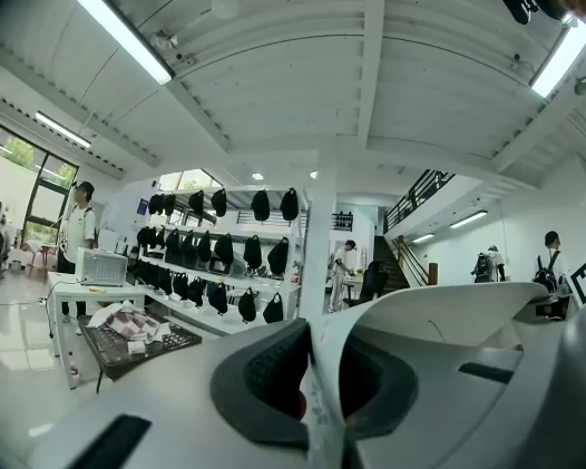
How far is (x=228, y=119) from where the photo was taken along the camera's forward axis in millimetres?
1838

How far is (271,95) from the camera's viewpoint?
1.47m

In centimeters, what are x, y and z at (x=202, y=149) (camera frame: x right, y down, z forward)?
(-148.6, -137.9, 242.3)

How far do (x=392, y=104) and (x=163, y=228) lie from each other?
2.74 metres

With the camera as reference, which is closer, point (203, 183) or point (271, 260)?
point (271, 260)

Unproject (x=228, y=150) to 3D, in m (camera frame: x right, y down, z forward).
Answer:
(-0.944, -1.223, 2.261)

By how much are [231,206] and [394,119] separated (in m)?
2.18

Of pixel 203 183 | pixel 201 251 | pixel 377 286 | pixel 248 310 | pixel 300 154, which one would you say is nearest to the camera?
pixel 248 310

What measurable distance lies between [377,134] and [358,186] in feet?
16.90

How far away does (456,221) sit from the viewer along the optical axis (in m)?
3.34

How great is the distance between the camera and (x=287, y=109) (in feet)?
5.38

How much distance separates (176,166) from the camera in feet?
8.55

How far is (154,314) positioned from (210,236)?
80.5cm

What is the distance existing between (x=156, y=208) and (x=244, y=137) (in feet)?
4.85

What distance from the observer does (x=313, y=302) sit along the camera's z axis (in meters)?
1.58

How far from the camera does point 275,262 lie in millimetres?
1199

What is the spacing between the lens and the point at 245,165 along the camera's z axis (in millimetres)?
5861

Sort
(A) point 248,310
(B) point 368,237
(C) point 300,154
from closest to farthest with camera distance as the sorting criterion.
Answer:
(A) point 248,310 → (C) point 300,154 → (B) point 368,237

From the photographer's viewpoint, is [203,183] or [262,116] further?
[203,183]

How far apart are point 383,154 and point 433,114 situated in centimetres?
72.8

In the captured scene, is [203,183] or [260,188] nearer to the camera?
[260,188]

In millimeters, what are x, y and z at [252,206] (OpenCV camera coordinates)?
(-332, -228, 1351)

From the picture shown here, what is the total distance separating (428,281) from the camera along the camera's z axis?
2.96 m
